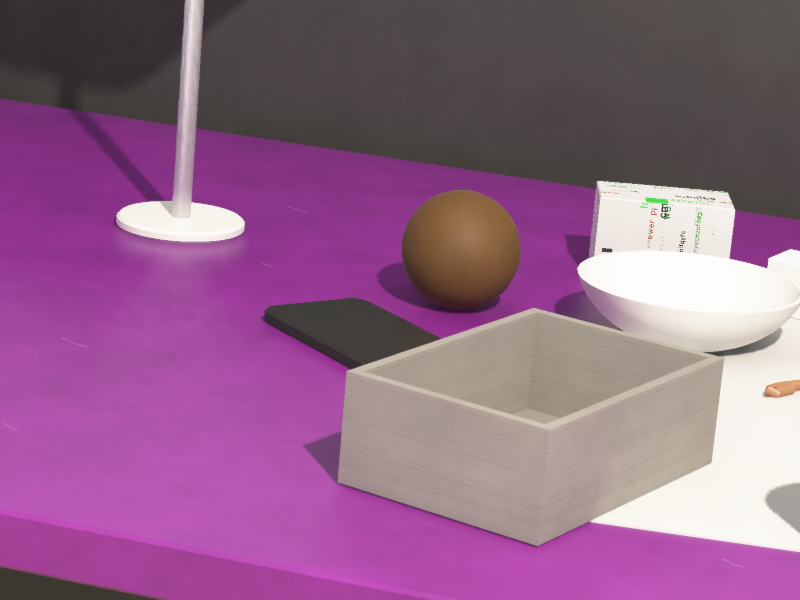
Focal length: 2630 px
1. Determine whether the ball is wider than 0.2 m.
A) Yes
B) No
B
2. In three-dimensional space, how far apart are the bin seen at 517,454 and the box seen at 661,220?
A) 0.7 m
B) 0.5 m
B
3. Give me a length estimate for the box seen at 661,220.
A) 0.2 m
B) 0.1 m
B
